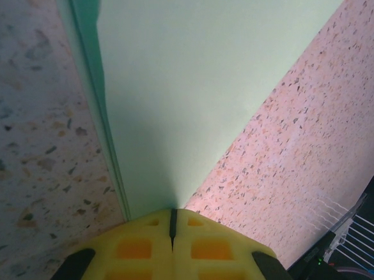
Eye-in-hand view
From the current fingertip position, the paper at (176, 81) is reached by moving 0.001 metres right, 0.054 metres up and 0.001 metres back.
